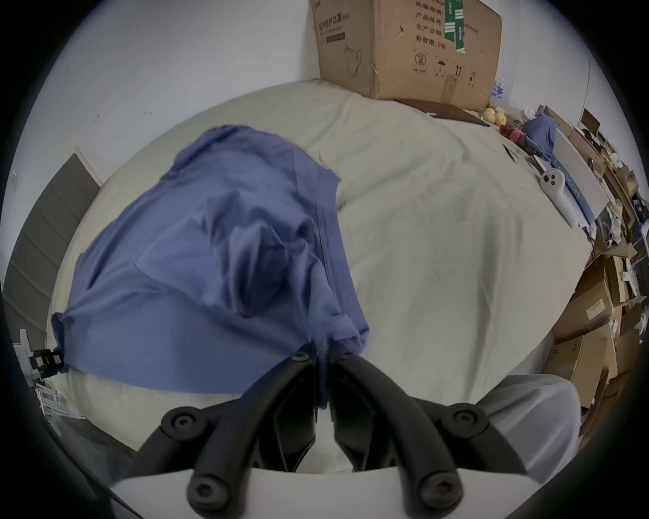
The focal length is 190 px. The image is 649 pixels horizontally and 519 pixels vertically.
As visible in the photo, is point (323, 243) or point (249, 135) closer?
point (323, 243)

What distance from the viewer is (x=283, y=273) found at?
0.153 meters

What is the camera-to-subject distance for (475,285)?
0.438ft

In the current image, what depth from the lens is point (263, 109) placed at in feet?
1.314

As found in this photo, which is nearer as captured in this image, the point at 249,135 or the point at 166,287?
the point at 166,287

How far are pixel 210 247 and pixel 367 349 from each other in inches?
6.68

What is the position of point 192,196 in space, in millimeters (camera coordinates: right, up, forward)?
(-178, 86, 211)

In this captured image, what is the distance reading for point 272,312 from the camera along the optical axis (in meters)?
0.145

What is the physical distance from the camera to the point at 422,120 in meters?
0.302

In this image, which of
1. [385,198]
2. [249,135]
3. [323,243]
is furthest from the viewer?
[249,135]

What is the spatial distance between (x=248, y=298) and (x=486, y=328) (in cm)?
19.8

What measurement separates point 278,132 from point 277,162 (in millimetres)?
130

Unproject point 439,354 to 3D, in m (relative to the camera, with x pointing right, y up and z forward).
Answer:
(0.086, -0.070, 0.115)

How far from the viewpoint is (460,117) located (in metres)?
0.342

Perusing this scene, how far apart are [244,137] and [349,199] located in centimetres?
21.4

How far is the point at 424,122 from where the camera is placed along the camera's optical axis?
0.973ft

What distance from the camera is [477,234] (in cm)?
15.7

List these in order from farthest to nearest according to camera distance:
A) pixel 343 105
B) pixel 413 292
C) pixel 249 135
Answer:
pixel 343 105 → pixel 249 135 → pixel 413 292

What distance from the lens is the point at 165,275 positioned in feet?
0.514

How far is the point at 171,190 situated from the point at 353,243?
11.38 inches

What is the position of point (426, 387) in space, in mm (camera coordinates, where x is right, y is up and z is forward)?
(74, -93, 107)

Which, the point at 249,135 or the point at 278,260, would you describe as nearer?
the point at 278,260

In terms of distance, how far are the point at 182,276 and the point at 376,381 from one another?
18.9 cm
